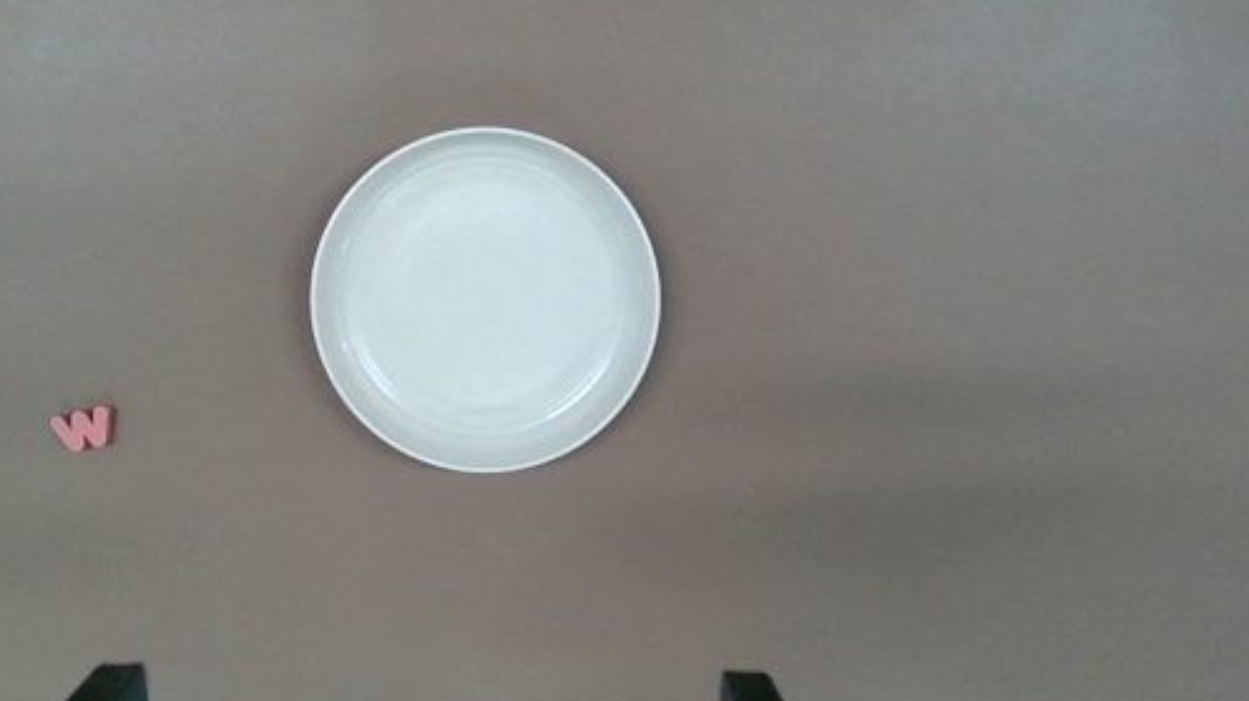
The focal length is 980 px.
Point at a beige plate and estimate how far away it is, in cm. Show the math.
Location: (488, 300)
Edge pixels: (310, 300), (662, 300)
Apparent size = 662 - 310 = 352 px
True size ≈ 20.0 cm
Distance = focal length * true size / apparent size = 980 * 20.0 / 352 = 55.7 cm
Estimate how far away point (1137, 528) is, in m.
0.60
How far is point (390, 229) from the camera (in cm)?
56.2
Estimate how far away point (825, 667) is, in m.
0.62
